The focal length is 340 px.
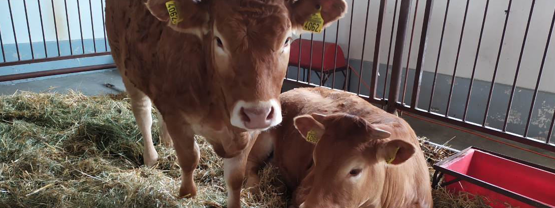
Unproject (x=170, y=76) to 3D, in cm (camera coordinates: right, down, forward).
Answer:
(-58, -15, 188)

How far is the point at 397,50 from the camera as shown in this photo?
11.4ft

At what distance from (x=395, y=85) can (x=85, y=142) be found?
10.0 ft

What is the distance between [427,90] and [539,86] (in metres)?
1.77

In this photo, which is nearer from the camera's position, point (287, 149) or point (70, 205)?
point (70, 205)

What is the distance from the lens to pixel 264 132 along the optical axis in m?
3.12

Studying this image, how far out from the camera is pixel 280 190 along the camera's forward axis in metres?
2.85

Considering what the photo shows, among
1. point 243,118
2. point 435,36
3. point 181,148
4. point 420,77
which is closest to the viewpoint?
point 243,118

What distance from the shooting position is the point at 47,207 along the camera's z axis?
217 cm

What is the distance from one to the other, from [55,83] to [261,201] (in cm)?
524

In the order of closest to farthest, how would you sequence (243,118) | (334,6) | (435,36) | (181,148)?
(243,118)
(334,6)
(181,148)
(435,36)

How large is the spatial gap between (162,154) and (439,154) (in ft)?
8.52

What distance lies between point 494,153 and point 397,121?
1.29 meters

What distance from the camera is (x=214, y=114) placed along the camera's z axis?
6.38 feet

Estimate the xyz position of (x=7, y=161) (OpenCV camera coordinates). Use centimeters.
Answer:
(-213, 46, 271)

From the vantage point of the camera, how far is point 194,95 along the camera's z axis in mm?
1866

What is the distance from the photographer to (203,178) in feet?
9.22

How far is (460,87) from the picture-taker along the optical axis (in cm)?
607

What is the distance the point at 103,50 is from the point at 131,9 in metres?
6.04

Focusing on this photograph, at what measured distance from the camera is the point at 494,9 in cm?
540

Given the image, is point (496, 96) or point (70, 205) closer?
point (70, 205)

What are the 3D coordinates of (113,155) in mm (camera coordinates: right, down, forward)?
(-1408, 443, 2942)

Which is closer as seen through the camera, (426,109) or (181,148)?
(181,148)
